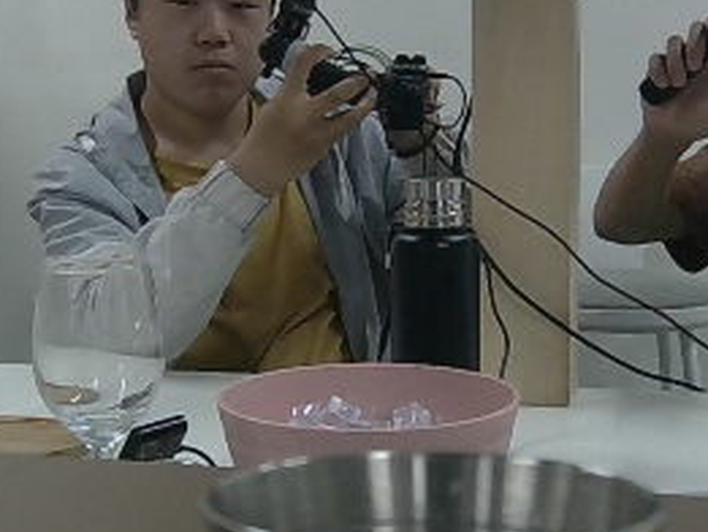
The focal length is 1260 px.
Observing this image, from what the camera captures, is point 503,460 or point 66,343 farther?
point 66,343

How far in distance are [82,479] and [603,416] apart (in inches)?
25.30

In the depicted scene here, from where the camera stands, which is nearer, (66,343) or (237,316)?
(66,343)

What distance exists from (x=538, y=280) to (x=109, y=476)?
63.6cm

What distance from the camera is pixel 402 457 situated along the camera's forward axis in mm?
174

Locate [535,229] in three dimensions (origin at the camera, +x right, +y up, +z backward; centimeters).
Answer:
(16.8, 3.4, -117.1)

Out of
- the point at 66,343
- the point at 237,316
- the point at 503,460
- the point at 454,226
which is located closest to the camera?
the point at 503,460

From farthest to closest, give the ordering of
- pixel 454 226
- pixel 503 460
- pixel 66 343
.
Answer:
pixel 454 226 > pixel 66 343 > pixel 503 460

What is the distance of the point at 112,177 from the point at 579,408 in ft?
1.979

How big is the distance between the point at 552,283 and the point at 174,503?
664 millimetres

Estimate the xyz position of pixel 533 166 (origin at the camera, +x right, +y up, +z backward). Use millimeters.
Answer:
(165, 91, -1172)

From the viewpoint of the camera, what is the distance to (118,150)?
1.466 meters

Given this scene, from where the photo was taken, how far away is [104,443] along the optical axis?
0.731m

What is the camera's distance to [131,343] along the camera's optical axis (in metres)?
0.720

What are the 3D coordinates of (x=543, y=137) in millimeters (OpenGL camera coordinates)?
(174, 118, -1167)

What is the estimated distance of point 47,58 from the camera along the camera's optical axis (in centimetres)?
264.0

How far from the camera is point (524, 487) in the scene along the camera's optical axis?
0.164m

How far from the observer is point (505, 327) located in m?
1.187

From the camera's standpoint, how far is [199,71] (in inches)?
53.55

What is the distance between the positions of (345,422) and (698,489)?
0.277 m

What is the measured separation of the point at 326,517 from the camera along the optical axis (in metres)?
0.164

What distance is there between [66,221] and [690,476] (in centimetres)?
75.9
